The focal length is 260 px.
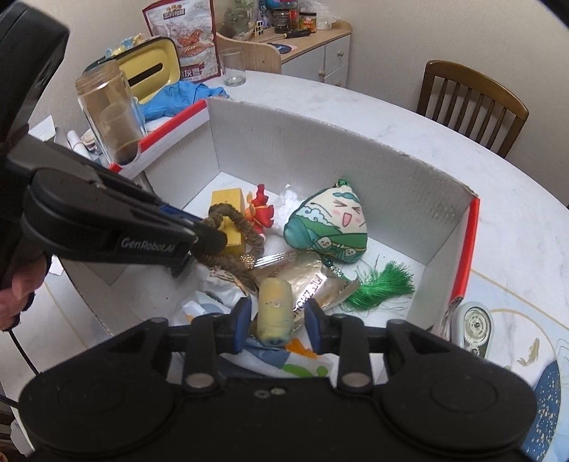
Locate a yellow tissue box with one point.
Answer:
(149, 69)

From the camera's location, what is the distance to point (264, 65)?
0.529 meters

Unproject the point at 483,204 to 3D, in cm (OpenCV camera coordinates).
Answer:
(29.0, -5.6, 29.1)

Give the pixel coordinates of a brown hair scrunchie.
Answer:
(228, 231)

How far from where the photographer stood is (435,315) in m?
0.139

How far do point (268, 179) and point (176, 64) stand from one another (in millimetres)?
408

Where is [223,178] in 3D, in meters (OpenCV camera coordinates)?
(-0.069, -0.081, 0.322)

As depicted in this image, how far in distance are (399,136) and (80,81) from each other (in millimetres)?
454

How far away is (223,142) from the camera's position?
285mm

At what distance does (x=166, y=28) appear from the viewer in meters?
0.397

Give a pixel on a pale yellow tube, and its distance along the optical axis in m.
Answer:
[275,313], 0.155 m

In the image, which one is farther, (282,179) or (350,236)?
(282,179)

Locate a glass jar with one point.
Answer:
[110,117]

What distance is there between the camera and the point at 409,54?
29.60 inches

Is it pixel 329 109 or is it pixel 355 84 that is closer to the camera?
pixel 329 109

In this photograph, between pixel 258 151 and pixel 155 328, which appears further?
pixel 258 151

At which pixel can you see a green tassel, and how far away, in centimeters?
[382,284], 23.1 centimeters

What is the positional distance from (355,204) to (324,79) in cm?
76.8

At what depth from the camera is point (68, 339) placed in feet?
0.681

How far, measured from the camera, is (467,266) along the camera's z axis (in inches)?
5.00

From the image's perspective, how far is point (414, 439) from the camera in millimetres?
35

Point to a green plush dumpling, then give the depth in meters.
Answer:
[331,227], 0.212 meters

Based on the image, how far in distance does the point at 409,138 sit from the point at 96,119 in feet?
1.459
